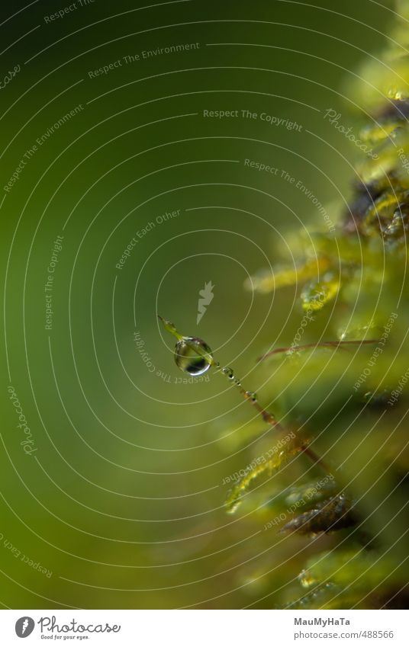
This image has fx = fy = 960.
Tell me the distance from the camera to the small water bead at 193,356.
Approximately 0.059 metres.
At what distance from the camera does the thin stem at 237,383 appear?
0.059 metres.
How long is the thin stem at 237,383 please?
About 0.014 metres.
